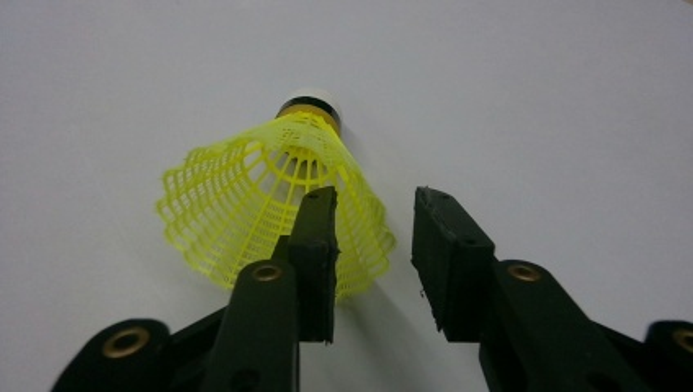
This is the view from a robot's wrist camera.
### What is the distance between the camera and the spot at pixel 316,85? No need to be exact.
around 18 cm

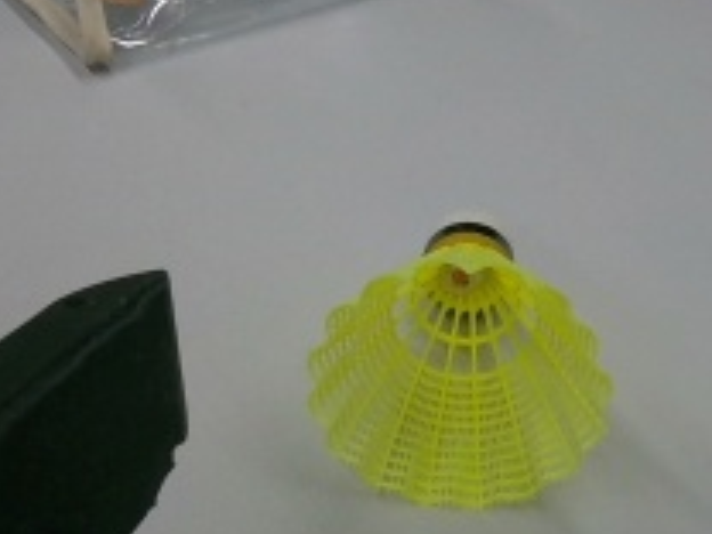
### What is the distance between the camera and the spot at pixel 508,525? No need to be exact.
around 17 cm

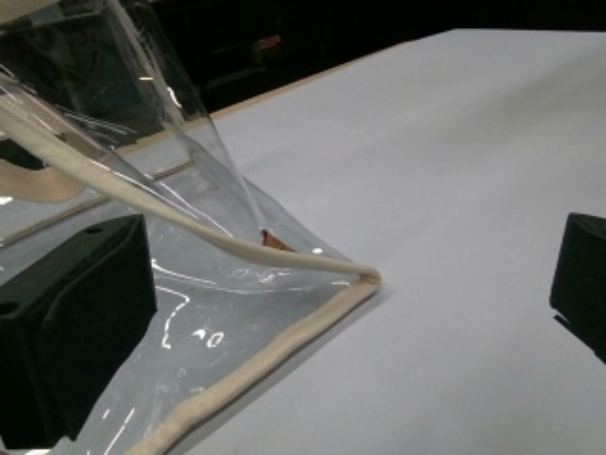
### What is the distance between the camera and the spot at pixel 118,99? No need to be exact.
around 33 cm

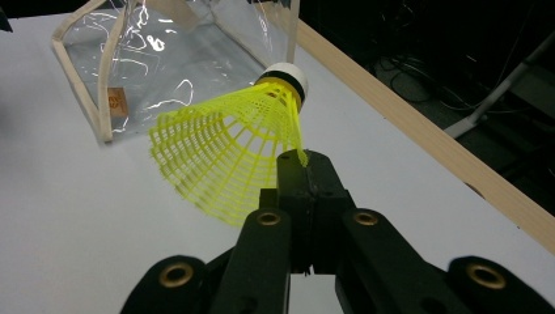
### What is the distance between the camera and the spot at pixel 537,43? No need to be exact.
around 117 cm

